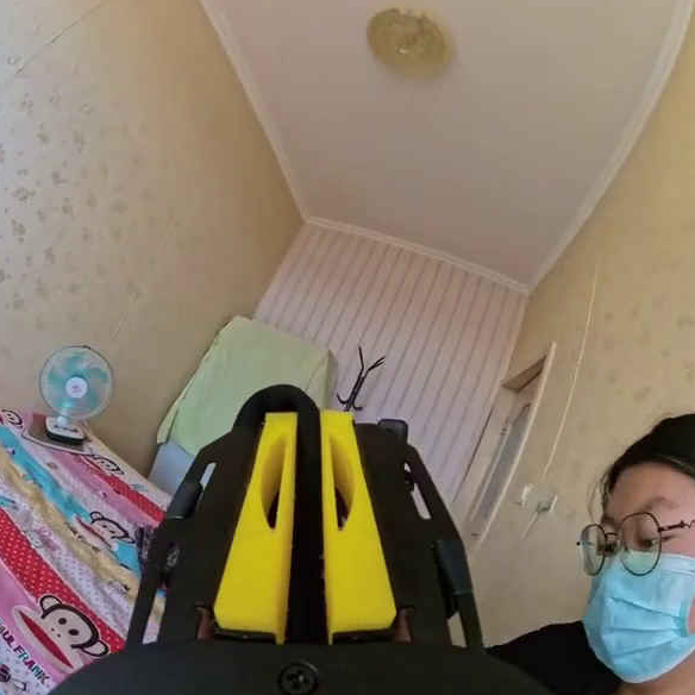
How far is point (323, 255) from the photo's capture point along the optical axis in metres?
2.999

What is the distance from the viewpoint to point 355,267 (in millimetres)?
2930

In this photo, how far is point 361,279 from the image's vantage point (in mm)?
2881

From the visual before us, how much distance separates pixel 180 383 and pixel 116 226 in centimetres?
120.2

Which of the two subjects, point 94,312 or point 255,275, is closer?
point 94,312

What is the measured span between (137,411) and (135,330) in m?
0.554

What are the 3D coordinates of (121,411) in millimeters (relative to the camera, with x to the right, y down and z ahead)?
(-1393, 340, 1760)

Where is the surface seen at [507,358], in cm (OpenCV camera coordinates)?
(128.4, 4.9, 256.5)

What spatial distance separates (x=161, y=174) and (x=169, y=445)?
1.756 meters

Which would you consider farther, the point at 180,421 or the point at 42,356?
the point at 180,421

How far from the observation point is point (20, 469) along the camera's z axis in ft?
2.506

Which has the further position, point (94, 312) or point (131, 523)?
point (94, 312)

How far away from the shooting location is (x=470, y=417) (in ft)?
7.939

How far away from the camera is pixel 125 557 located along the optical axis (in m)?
0.703

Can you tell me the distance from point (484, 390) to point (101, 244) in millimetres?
2659

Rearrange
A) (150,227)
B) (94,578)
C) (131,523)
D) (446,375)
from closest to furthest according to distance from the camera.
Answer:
(94,578) → (131,523) → (150,227) → (446,375)

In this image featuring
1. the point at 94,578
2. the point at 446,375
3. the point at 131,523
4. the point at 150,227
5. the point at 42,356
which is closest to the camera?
the point at 94,578

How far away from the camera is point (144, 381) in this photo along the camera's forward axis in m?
1.900

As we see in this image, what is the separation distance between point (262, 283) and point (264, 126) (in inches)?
49.99

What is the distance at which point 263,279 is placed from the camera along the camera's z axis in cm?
281.0

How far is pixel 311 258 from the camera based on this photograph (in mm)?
2994

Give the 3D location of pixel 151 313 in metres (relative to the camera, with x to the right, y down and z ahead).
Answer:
(-1.166, -0.249, 1.832)

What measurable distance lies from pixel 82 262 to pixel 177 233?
2.068ft
